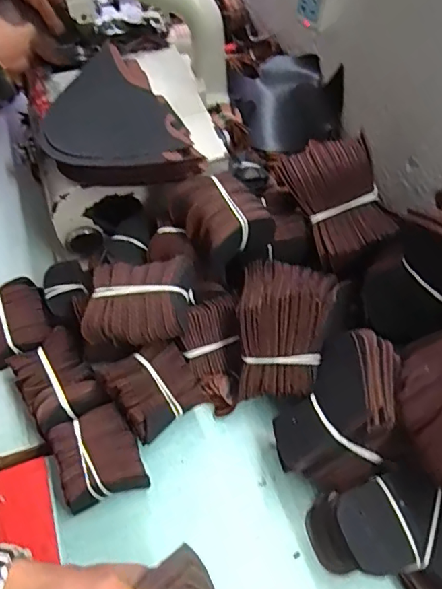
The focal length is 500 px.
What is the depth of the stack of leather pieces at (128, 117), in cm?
55.1
